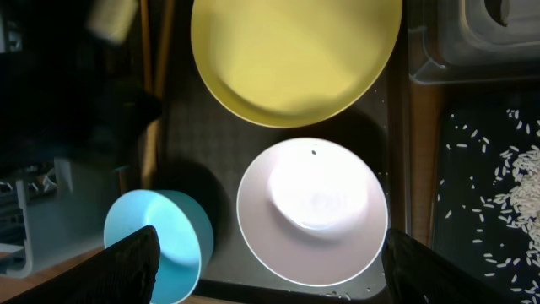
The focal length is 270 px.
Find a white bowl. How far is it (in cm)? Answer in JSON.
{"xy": [312, 209], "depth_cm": 25.9}
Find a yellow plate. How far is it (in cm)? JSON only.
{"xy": [291, 54], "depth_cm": 25.4}
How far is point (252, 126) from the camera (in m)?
0.274
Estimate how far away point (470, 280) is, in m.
0.061
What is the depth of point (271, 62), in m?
0.261
